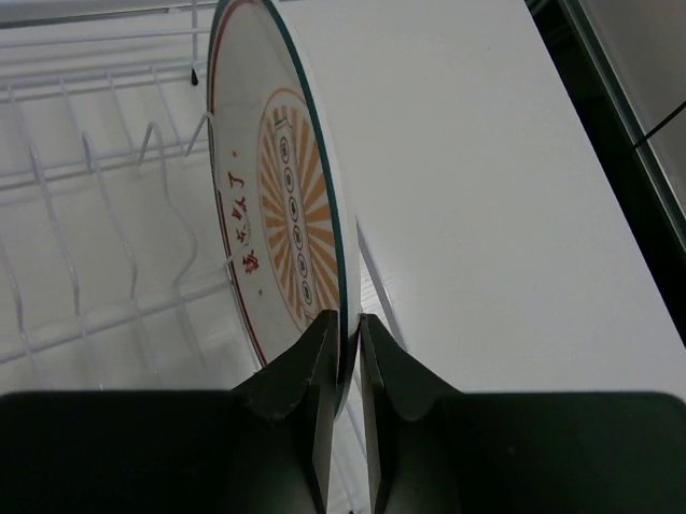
(1) Is it more than 10 inches from the camera to the spot at pixel (332, 376)? Reply YES or NO.
Solution: NO.
(2) Tell which is farther away: the spot at pixel (176, 258) or the spot at pixel (548, 153).
Solution: The spot at pixel (548, 153).
(3) Where along the depth axis is the spot at pixel (339, 22), counting from the camera?
Solution: 16.0 inches.
